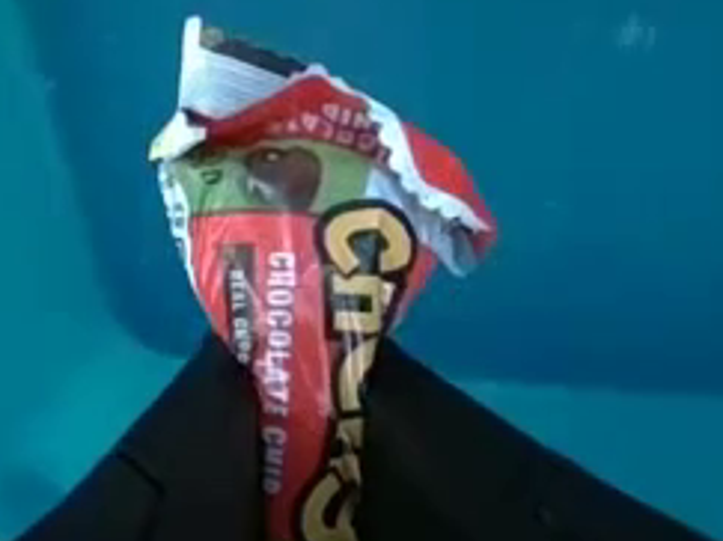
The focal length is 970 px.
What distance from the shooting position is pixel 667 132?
194 mm

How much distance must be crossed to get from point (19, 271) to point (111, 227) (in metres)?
0.027

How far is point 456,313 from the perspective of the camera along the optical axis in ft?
0.762

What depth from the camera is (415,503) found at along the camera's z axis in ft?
0.258

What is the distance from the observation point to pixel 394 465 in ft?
0.272

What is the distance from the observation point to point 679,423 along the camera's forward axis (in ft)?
0.749

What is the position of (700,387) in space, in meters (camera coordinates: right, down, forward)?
(0.073, 0.025, 0.231)

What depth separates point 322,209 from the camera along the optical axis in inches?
3.53

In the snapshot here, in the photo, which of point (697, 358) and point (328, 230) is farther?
point (697, 358)

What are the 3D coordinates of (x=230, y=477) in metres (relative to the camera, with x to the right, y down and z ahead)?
(-0.010, 0.015, 0.072)

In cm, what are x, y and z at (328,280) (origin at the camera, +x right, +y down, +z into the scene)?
(-0.3, 0.1, 8.9)

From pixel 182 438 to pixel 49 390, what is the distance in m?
0.165

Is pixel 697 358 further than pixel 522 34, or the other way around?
pixel 697 358

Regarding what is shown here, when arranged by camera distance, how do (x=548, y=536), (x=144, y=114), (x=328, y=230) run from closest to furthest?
(x=548, y=536) < (x=328, y=230) < (x=144, y=114)

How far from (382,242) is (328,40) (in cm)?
11.5

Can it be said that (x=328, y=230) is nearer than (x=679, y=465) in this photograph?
Yes

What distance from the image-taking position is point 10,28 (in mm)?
202

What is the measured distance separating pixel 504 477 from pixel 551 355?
0.163 meters

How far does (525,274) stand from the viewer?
0.221m

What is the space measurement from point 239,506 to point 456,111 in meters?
0.142

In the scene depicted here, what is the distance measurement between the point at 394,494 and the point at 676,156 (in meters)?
0.133

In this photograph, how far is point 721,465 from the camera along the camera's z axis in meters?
0.219

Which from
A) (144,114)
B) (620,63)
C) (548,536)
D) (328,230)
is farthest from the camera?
(144,114)
